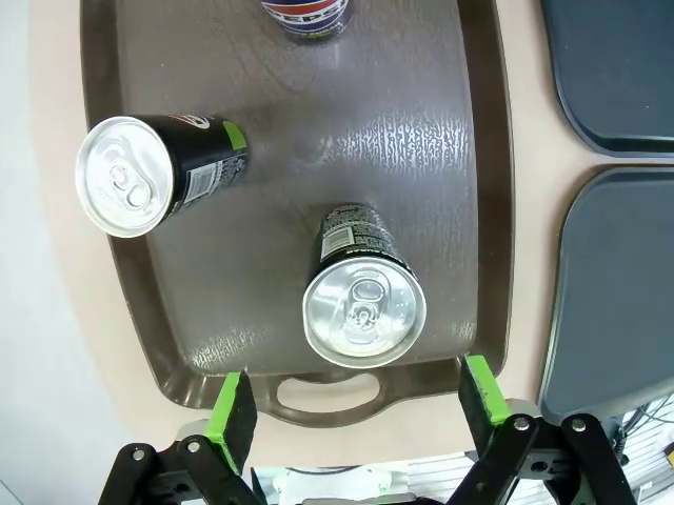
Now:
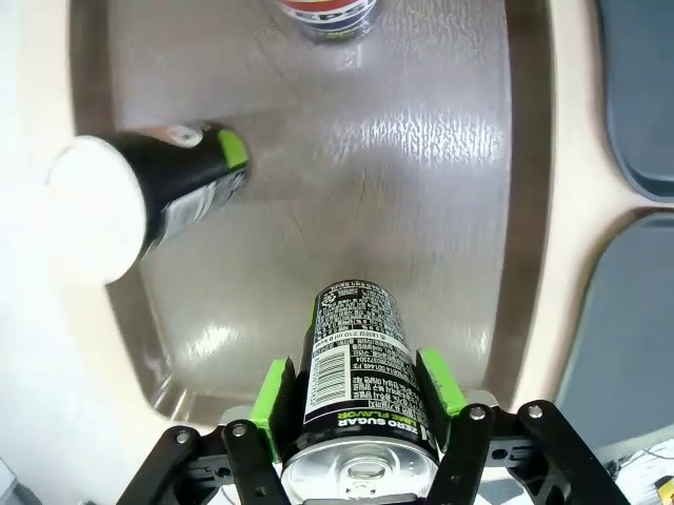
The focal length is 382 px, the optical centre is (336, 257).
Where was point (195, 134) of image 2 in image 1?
[204, 121]
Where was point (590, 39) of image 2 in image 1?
[535, 21]
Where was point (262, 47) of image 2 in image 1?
[253, 51]
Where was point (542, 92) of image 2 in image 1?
[495, 69]
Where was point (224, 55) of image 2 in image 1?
[220, 60]
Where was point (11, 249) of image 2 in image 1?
[21, 255]
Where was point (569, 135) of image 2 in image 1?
[524, 105]
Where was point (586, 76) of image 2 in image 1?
[534, 53]
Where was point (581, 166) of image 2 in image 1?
[539, 132]
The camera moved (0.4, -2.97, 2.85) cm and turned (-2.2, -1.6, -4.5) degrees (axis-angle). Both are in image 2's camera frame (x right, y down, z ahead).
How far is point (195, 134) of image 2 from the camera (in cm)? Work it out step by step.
In image 1: (204, 121)
Lens distortion: too large to triangulate
Depth by eye ~ 16.2 cm
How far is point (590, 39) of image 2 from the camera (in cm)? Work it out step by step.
In image 1: (535, 21)
Lens distortion: too large to triangulate
Depth by eye ~ 17.3 cm
